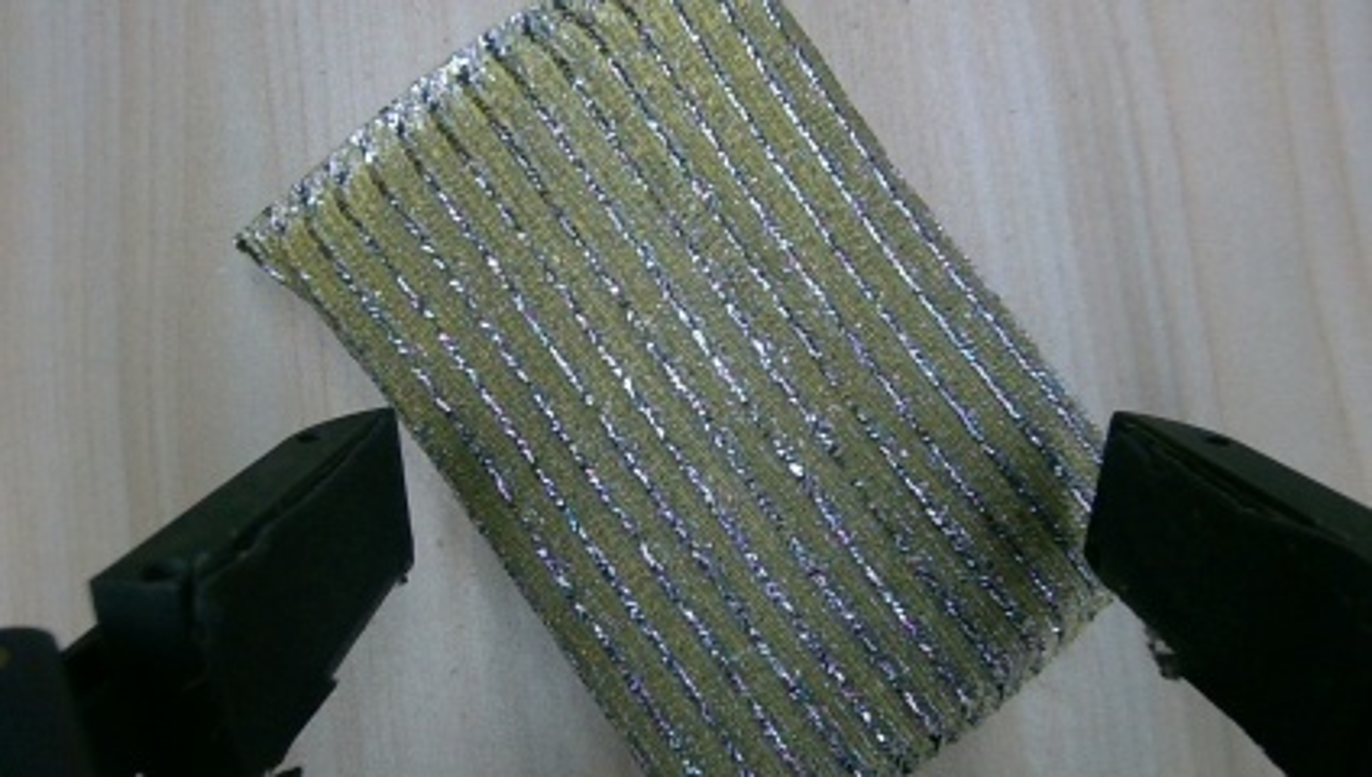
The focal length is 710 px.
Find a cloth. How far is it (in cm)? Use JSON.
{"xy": [755, 432], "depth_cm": 10.0}
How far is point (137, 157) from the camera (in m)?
0.12
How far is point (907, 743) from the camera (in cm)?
9.7
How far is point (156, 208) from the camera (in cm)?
12.5
